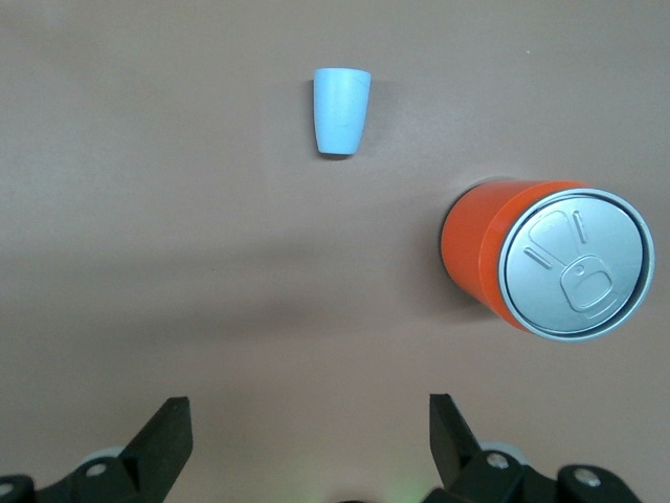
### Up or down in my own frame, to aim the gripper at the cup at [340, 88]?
up

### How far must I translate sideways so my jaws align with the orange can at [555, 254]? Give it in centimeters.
24.2 cm right

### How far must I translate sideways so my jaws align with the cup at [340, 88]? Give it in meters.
0.019 m right

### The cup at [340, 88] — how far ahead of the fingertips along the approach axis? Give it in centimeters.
38.4 cm

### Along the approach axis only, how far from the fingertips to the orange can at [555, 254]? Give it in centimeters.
26.1 cm

